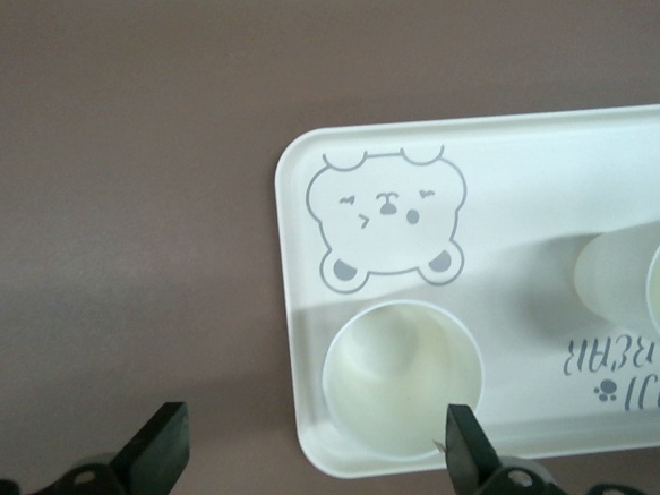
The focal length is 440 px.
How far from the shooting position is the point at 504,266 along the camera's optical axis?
283mm

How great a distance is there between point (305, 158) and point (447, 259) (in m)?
0.113

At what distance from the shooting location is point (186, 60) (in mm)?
285

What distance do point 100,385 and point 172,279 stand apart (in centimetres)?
8.5

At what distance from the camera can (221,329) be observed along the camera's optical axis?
286mm

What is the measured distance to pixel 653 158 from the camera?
0.282 metres

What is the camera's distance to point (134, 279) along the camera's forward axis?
0.939 ft

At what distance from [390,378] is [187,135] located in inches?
8.04

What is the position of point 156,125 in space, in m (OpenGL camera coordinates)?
(-0.110, 0.078, -0.286)

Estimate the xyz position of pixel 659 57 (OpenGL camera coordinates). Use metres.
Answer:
(0.217, 0.125, -0.284)

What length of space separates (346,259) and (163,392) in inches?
5.83

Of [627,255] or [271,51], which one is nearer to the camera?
[627,255]

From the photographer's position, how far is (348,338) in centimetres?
28.2

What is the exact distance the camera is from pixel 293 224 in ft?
0.926

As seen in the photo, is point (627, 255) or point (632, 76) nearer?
point (627, 255)

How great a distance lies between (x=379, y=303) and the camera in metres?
0.283

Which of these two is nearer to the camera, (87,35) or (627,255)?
(627,255)

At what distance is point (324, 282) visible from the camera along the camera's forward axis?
283 millimetres

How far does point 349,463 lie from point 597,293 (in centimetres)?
18.9

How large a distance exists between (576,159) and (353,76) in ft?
0.508

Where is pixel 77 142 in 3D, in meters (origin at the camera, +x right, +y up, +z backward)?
(-0.161, 0.067, -0.286)
